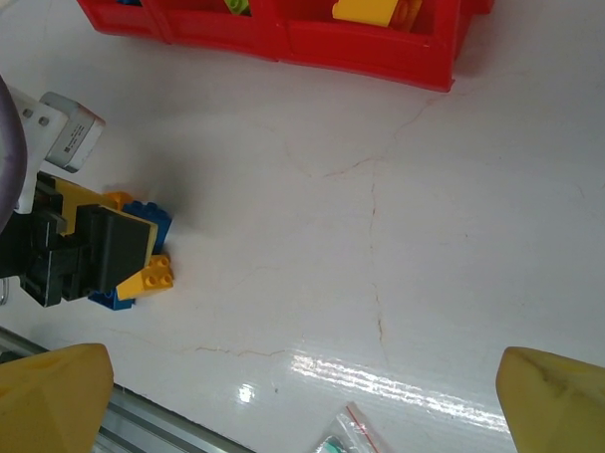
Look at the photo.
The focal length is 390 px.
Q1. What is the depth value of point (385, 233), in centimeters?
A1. 25.4

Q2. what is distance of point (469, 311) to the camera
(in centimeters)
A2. 22.6

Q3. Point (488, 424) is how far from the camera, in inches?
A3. 8.6

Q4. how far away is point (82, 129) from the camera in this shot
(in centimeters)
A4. 24.8

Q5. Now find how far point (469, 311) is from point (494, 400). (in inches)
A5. 2.0

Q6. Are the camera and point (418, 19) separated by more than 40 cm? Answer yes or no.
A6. No.

